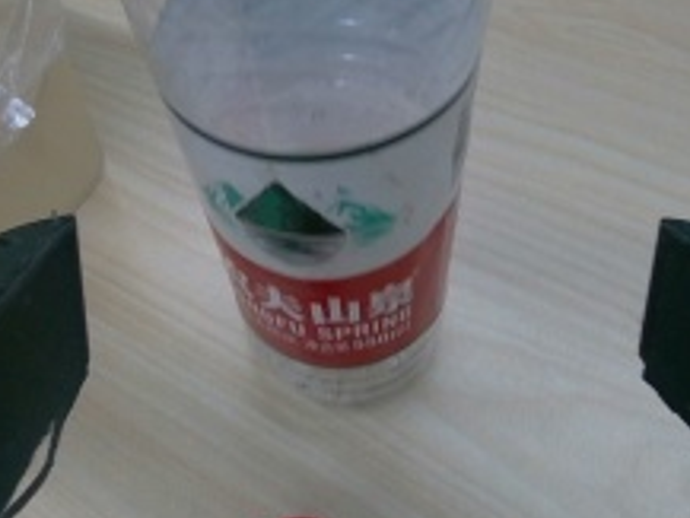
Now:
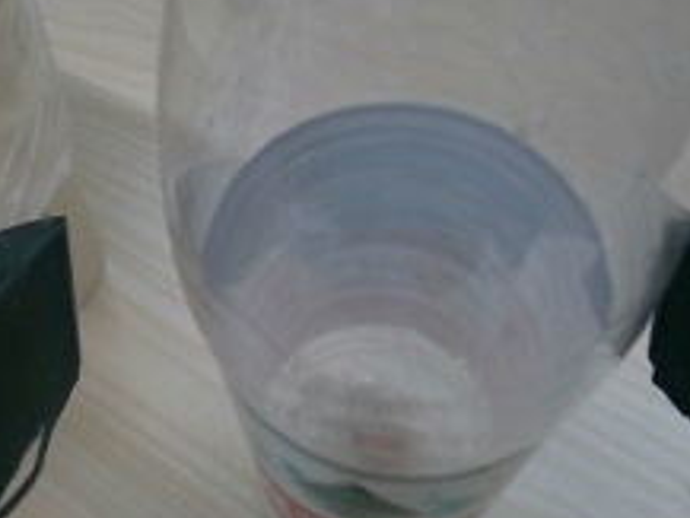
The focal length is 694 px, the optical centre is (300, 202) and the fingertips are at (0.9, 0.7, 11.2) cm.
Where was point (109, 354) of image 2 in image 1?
[110, 235]
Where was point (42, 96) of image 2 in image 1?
out of view
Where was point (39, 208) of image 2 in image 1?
[34, 75]
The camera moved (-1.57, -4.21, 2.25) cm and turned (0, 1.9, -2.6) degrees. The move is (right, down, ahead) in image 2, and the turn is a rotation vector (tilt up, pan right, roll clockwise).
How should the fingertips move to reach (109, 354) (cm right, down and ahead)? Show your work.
Match in image 1: (110, 235)
Lens distortion: small
With the camera's turn undone = (110, 235) rotated by (0, -1.9, 2.6) degrees = (84, 226)
Disparity in y = 226 - 354 = -128 px
Pixels from centre = 226 - 202 = 24 px
Depth = (focal length × move down - pixels from centre × move ahead) / disparity = (694 × (-4.21) - 24 × 2.25) / (-128) = (-2921.74 - 54) / (-128) = -2975.74 / (-128) = 23.2 cm
Right of the camera = (x - centre x) × depth / focal length = (109 - 300) × 23.2 / 694 = -6.4 cm
Down from the camera = (y - centre y) × depth / focal length = (354 - 202) × 23.2 / 694 = 5.1 cm
Offset = (right, down, depth) - fingertips = (-6.4, 5.1, 23.2) - (0.9, 0.7, 11.2) = (-7.3, 4.4, 12.0) cm
Would closing now pinch that exact spot? no
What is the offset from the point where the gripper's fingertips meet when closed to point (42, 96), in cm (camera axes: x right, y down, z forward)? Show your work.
Match in image 1: out of view, so can't triangulate
Depth ≈ 17.7 cm
Right of the camera = (x - centre x) × depth / focal length = (42 - 300) × 17.7 / 694 = -6.6 cm
Down from the camera = (y - centre y) × depth / focal length = (96 - 202) × 17.7 / 694 = -2.7 cm
Offset = (right, down, depth) - fingertips = (-6.6, -2.7, 17.7) - (0.9, 0.7, 11.2) = (-7.5, -3.4, 6.5) cm
Would closing now pinch that exact spot? no
